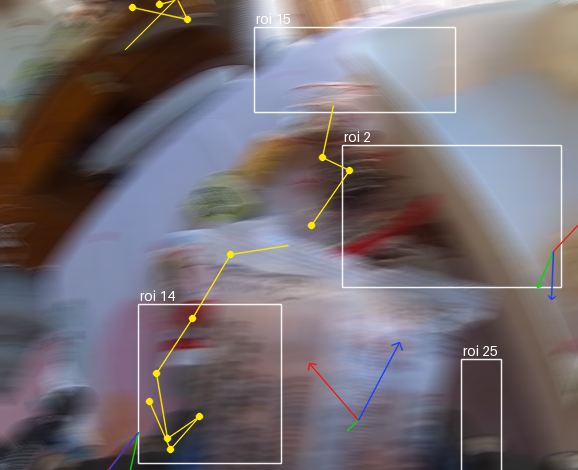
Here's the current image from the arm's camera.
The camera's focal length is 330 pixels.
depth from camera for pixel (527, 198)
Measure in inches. 7.4 in
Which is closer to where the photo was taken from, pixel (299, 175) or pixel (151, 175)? pixel (299, 175)
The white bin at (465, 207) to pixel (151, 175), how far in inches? 13.4 in
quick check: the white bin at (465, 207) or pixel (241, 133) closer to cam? the white bin at (465, 207)
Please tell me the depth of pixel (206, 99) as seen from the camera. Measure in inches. 14.8 in
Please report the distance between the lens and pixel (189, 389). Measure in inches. 9.2 in
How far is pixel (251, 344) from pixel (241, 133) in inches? 11.1 in
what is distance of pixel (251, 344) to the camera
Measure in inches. 3.1 in
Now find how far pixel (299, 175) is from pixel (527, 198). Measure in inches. 7.2 in
